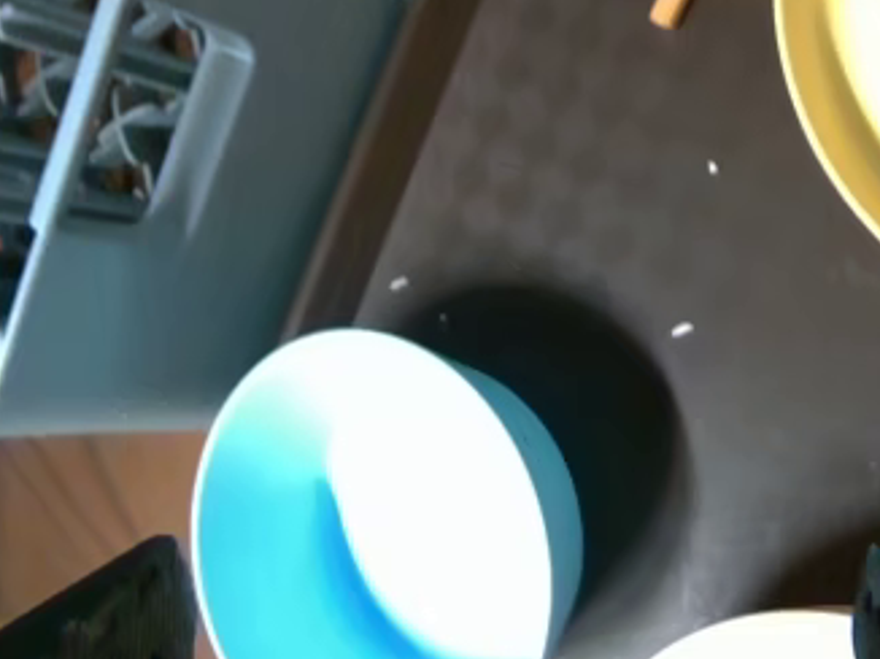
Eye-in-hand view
### Approach-axis distance from fingertips to the dark serving tray at [786, 433], please. In centimetres, please. Round it. Say it as you would aloud.
Twelve centimetres.

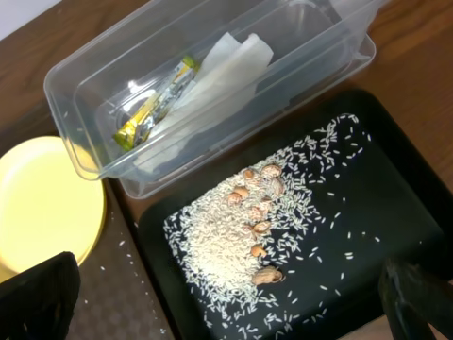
### Approach-axis distance from fingertips to the yellow plate at [38, 209], please. In centimetres, please. Round it. Say it as you would aloud.
Twenty-five centimetres.

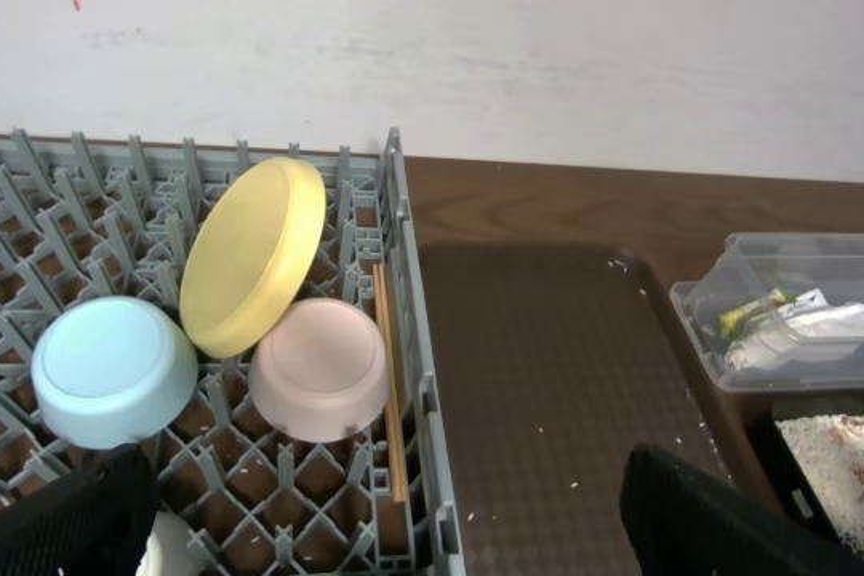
### Approach-axis distance from fingertips to the white bowl at [112, 357], please. In centimetres, please. Round it. Say it as you would aloud.
Twenty-four centimetres.

